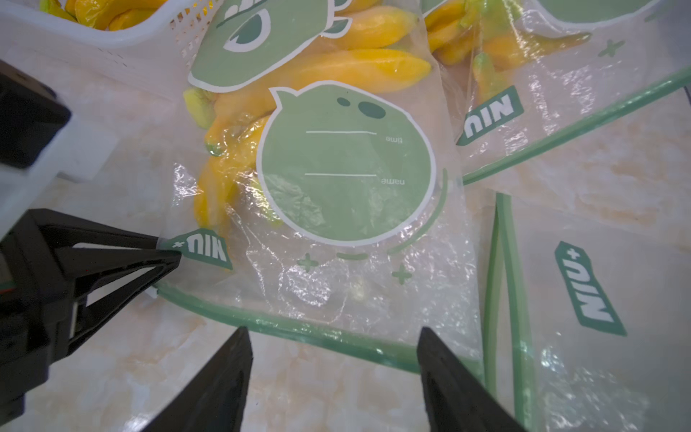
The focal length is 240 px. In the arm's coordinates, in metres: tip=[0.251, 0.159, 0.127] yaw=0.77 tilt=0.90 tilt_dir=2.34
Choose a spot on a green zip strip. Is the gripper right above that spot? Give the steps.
Green zip strip: at (318, 337)
Going straight down, the gripper lands at: (337, 336)
Error right in the image ≈ -0.016 m
Error up in the image ≈ -0.001 m
Image right, in the arm's axes = (cos(yaw), sin(yaw)) = (cos(0.77), sin(0.77)) = (0.718, 0.696)
Image up, in the arm's axes = (-sin(yaw), cos(yaw)) = (-0.696, 0.718)
Move = error right * image right + error up * image up = -0.016 * (0.718, 0.696) + (-0.001) * (-0.696, 0.718) = (-0.011, -0.012) m
Goal = tip + move = (0.251, 0.159) + (-0.011, -0.012) = (0.240, 0.147) m
Length of the move = sqrt((-0.011)^2 + (-0.012)^2) = 0.016 m
Lined up (within 0.02 m)? 0.016 < 0.02, so yes
